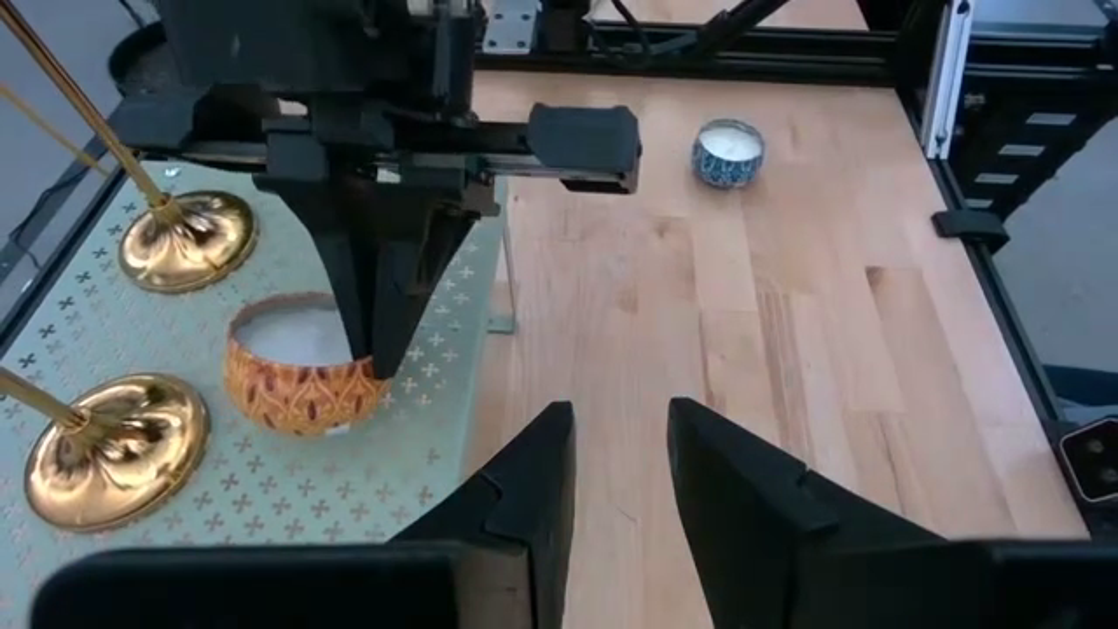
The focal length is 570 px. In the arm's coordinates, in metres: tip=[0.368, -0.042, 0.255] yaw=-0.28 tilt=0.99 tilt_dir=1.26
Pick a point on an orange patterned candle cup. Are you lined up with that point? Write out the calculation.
Orange patterned candle cup: at (301, 387)
Going straight down, the gripper lands at: (566, 627)
Gap right in the picture ≈ -0.098 m
Gap up in the picture ≈ 0.049 m
Picture right, in the arm's axes = (cos(yaw), sin(yaw)) = (cos(-0.28), sin(-0.28)) = (0.961, -0.276)
Picture up, in the arm's axes = (-sin(yaw), cos(yaw)) = (0.276, 0.961)
Move = gap right × picture right + gap up × picture up = -0.098 × (0.961, -0.276) + 0.049 × (0.276, 0.961) = (-0.081, 0.074) m
Target = tip + move = (0.368, -0.042) + (-0.081, 0.074) = (0.287, 0.032) m
Length of the move = √((-0.081)² + 0.074²) = 0.110 m
Lined up (within 0.02 m)? 0.110 ≥ 0.02, so no
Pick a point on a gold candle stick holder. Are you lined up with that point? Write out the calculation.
Gold candle stick holder: at (114, 460)
Going straight down, the gripper lands at: (566, 627)
Gap right in the picture ≈ -0.179 m
Gap up in the picture ≈ 0.036 m
Picture right, in the arm's axes = (cos(yaw), sin(yaw)) = (cos(-0.28), sin(-0.28)) = (0.961, -0.276)
Picture up, in the arm's axes = (-sin(yaw), cos(yaw)) = (0.276, 0.961)
Move = gap right × picture right + gap up × picture up = -0.179 × (0.961, -0.276) + 0.036 × (0.276, 0.961) = (-0.162, 0.084) m
Target = tip + move = (0.368, -0.042) + (-0.162, 0.084) = (0.206, 0.042) m
Length of the move = √((-0.162)² + 0.084²) = 0.182 m
Lined up (within 0.02 m)? 0.182 ≥ 0.02, so no
